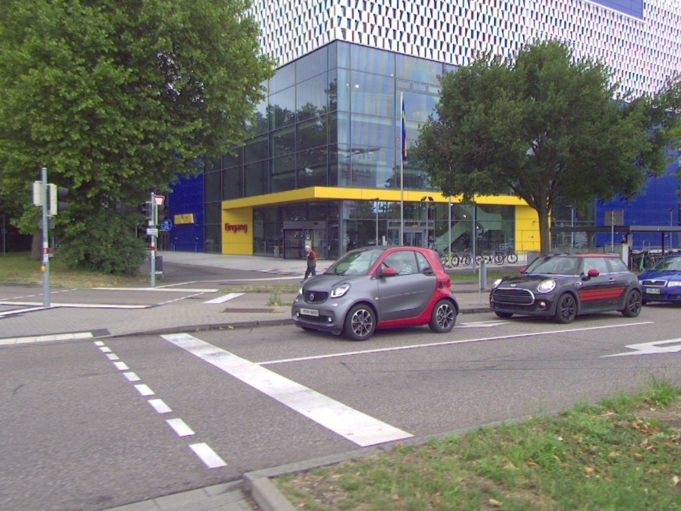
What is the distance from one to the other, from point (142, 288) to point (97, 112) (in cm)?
691

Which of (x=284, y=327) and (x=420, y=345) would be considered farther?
(x=284, y=327)

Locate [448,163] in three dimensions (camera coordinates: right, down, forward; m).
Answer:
(5.60, -4.66, 30.61)

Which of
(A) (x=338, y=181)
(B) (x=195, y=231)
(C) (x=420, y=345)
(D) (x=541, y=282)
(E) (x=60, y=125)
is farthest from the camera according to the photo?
(B) (x=195, y=231)

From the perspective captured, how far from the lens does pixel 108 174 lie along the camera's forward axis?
23514mm

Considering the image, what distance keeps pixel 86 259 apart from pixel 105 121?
270 inches

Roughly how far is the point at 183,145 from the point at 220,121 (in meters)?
2.06

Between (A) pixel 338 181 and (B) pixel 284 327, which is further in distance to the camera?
(A) pixel 338 181

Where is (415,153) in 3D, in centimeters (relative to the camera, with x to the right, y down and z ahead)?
(385, -508, 3017)

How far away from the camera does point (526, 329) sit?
10433mm

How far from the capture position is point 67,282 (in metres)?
21.7

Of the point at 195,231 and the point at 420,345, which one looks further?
the point at 195,231

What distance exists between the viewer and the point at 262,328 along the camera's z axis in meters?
10.5

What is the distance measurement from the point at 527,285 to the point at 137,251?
19568mm

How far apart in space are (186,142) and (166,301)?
12.9 meters

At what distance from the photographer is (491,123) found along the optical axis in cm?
2416

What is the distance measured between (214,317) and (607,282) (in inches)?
337

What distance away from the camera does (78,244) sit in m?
24.6

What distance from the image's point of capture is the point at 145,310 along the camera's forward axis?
13.1 meters

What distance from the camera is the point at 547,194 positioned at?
3007 cm

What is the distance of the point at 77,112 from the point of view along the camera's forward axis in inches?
849

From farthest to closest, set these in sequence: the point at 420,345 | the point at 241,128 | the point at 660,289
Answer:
the point at 241,128, the point at 660,289, the point at 420,345

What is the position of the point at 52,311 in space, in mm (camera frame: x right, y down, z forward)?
(-6757, 1259, 13028)
